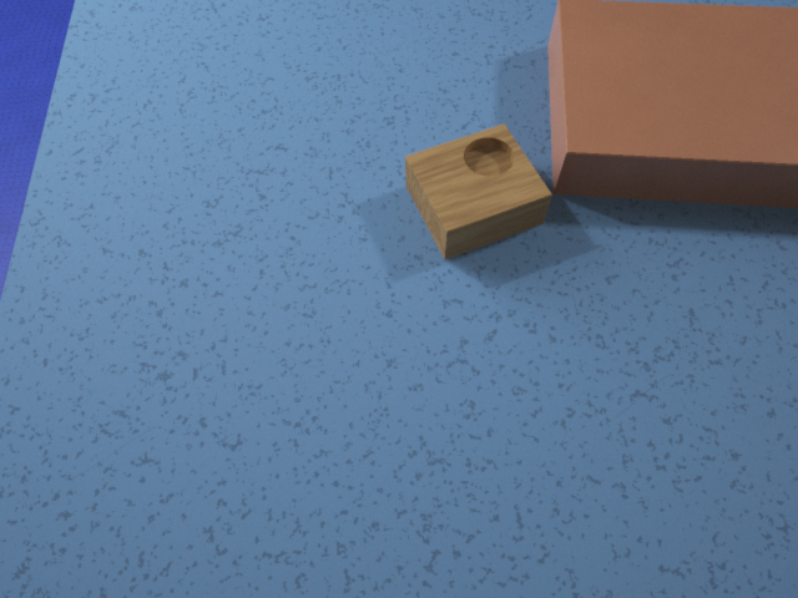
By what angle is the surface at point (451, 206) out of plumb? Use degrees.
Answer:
90 degrees.
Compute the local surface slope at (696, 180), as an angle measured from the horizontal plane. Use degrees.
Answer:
90 degrees.
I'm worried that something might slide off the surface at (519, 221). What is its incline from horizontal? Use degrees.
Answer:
90 degrees.
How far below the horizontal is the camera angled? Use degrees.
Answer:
62 degrees.
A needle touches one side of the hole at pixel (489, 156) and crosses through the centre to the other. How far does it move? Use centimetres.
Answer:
3 cm.
